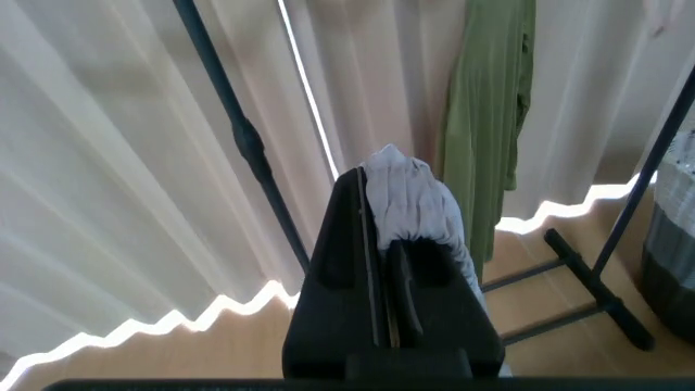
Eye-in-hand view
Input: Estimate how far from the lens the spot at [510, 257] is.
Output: 110.7 cm or so.
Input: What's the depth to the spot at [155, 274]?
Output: It's roughly 93.5 cm from the lens.
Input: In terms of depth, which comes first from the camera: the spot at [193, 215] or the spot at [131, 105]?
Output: That would be the spot at [131, 105].
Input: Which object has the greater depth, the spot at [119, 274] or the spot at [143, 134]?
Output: The spot at [119, 274], by depth.
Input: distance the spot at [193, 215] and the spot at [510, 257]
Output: Somewhere around 93.2 cm.
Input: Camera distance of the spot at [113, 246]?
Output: Roughly 83.5 cm.
